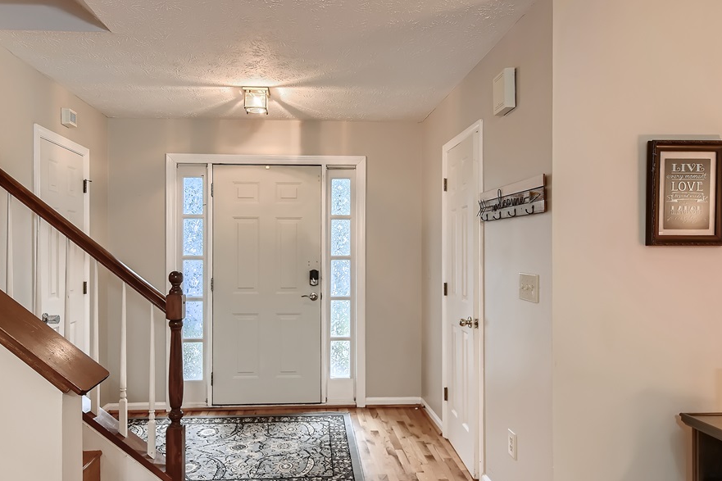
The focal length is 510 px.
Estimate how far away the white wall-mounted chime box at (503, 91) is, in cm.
227.5
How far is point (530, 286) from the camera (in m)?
2.14
